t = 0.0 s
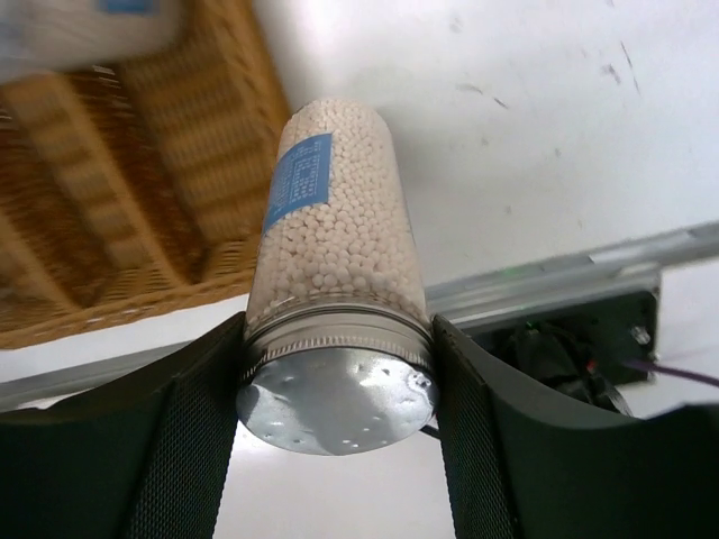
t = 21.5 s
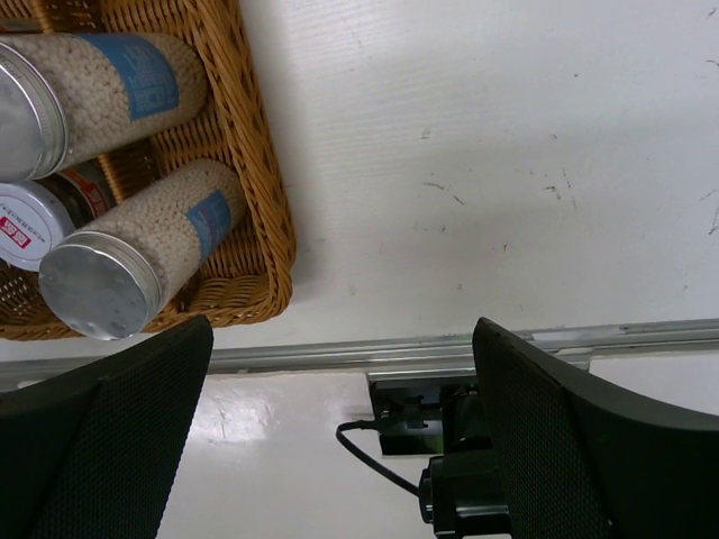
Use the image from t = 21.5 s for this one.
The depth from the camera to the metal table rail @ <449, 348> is 0.409 m.
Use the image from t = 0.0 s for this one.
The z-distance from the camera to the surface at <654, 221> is 0.325 m.
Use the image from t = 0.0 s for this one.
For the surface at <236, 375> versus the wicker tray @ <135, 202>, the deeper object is the wicker tray @ <135, 202>.
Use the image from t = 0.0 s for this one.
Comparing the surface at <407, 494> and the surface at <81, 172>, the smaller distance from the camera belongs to the surface at <81, 172>.
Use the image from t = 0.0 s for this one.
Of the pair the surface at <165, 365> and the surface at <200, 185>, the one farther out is the surface at <200, 185>.
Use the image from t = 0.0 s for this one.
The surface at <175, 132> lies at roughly 0.291 m from the camera.
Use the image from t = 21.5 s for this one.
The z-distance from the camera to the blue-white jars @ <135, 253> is 0.216 m.
